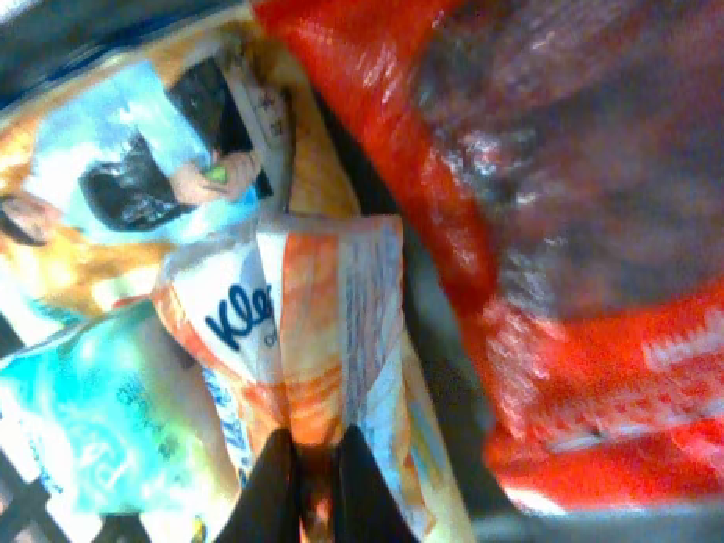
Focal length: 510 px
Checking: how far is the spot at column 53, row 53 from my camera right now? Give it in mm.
About 130mm from the camera.
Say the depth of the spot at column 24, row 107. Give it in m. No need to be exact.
It's 0.12m away.
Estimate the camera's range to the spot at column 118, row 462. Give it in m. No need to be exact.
That's 0.12m.
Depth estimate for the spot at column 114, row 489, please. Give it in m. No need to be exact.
The spot at column 114, row 489 sits about 0.12m away.
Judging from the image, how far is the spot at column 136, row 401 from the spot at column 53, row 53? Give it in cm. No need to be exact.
Around 10cm, point to point.
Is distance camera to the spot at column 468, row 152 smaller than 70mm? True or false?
false
